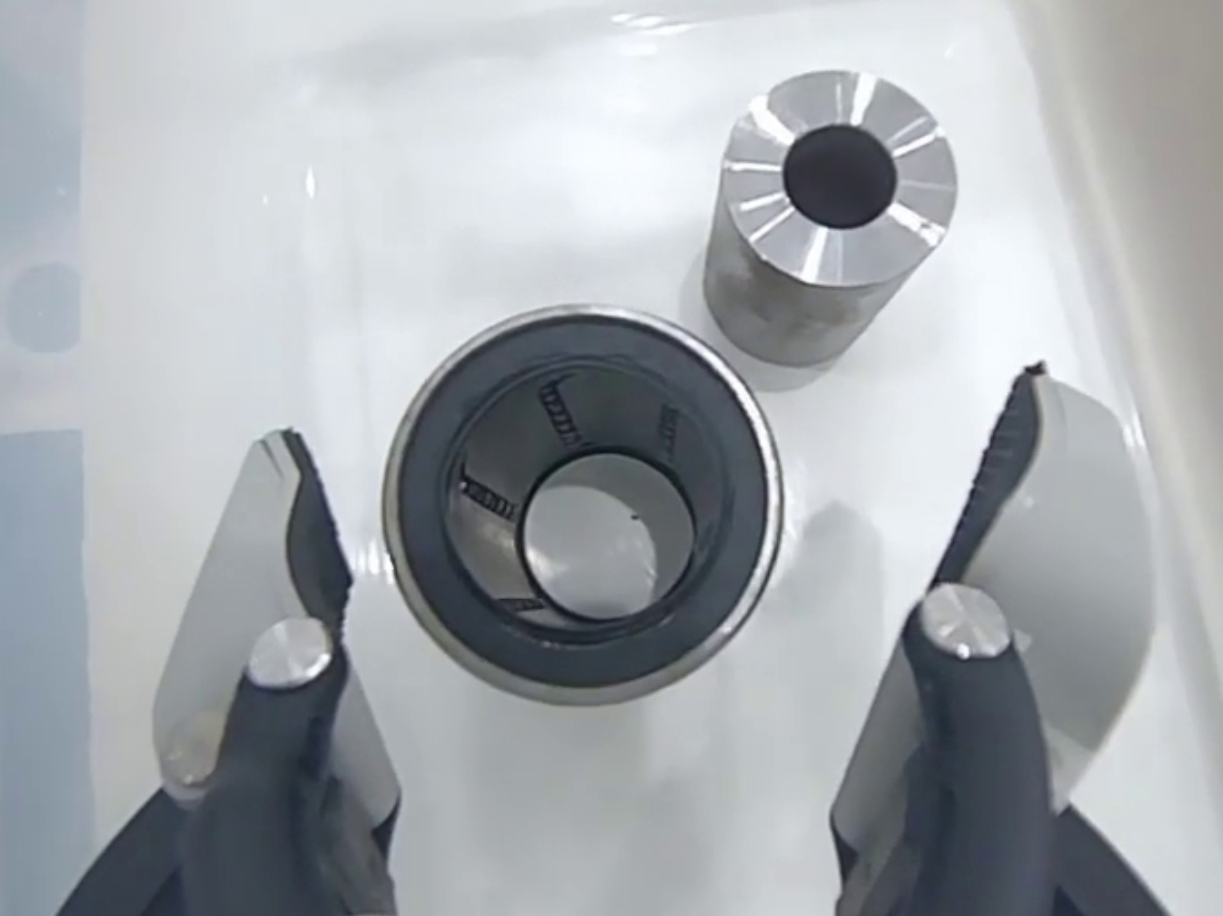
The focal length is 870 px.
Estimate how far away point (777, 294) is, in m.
0.146
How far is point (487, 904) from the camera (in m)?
0.163
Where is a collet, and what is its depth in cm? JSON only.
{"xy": [797, 296], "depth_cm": 14.2}
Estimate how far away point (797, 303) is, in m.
0.145
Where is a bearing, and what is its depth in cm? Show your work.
Position in the image: (590, 666)
Edges: (383, 506), (782, 506)
Size in pixels = 782 - 383 = 399 px
True size: about 5.1 cm
Distance from the camera = focal length * true size / size in pixels = 870 * 5.1 / 399 = 11.1 cm
